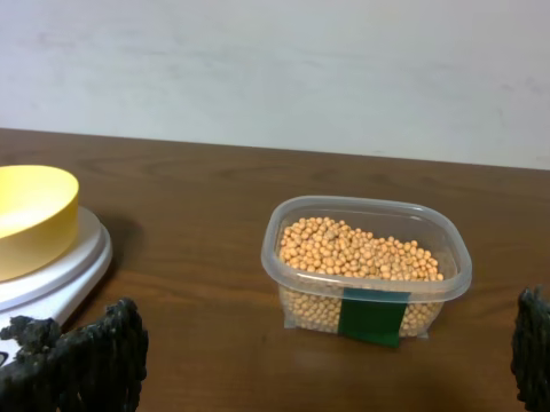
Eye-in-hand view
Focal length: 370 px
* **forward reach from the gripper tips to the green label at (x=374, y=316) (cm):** 14.1
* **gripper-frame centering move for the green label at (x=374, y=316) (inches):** 1.5 to the right, 4.6 down
